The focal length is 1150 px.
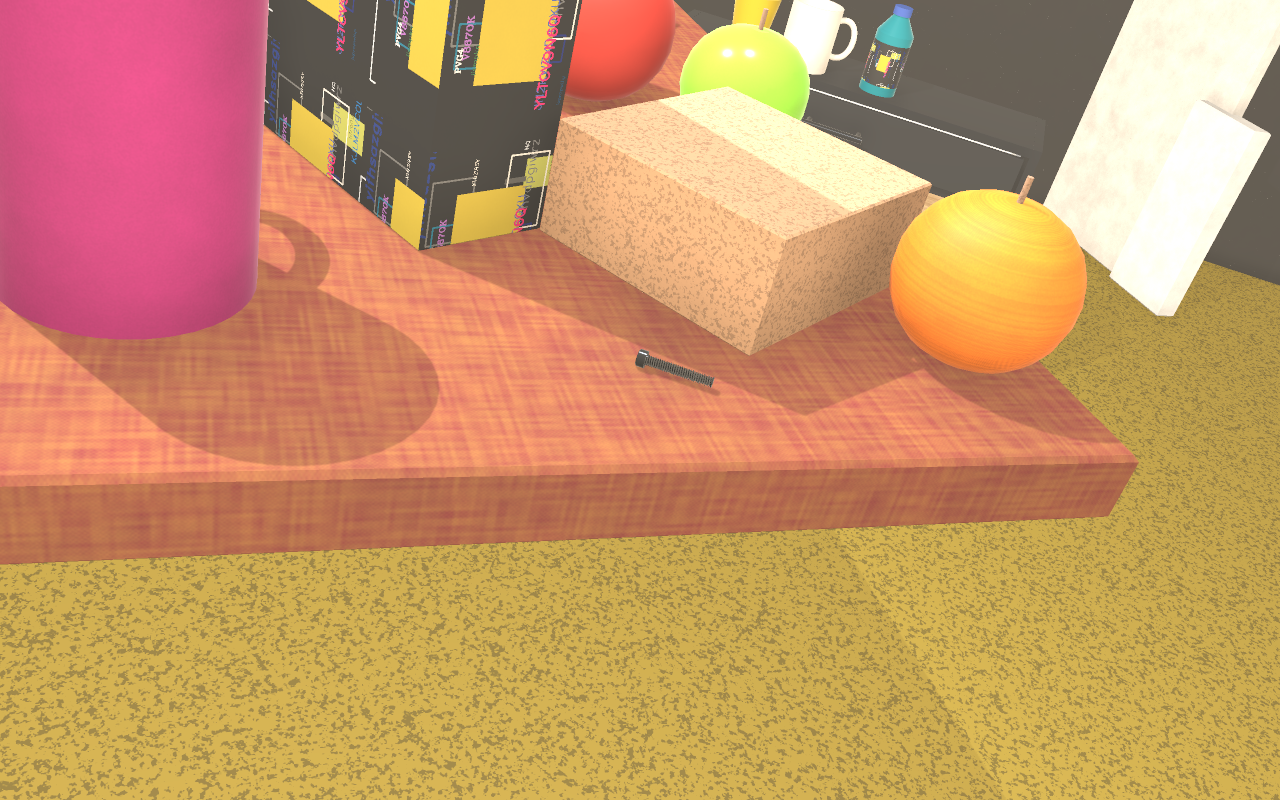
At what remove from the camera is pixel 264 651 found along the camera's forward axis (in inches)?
54.72

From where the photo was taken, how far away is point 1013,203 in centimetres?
42.0

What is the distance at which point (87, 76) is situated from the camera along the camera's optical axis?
301 millimetres

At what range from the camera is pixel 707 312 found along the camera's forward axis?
1.397 feet

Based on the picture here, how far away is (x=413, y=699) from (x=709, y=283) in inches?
42.52

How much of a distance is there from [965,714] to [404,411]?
1383 mm

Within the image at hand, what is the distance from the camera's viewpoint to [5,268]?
13.36 inches

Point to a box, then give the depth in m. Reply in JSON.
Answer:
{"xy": [729, 211], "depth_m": 0.406}

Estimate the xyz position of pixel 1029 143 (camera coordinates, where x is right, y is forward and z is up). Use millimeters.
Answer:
(643, 1903, 423)

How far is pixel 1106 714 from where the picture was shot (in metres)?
1.622

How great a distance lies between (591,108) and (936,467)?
302 millimetres

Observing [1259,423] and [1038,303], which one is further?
[1259,423]

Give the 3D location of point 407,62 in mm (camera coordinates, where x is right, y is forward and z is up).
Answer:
(-82, 407, 119)

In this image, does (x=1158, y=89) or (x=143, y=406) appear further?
(x=1158, y=89)

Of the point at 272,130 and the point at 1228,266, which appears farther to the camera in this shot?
the point at 1228,266

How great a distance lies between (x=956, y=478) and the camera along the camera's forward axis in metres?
0.397

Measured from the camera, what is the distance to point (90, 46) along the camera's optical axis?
0.297 meters

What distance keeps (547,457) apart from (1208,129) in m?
2.810
